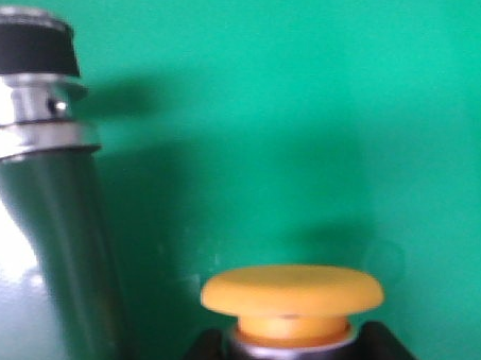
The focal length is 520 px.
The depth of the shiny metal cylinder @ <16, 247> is 10.0 cm.
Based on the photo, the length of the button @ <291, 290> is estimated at 3.7 cm.
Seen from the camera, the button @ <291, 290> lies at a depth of 10.1 cm.
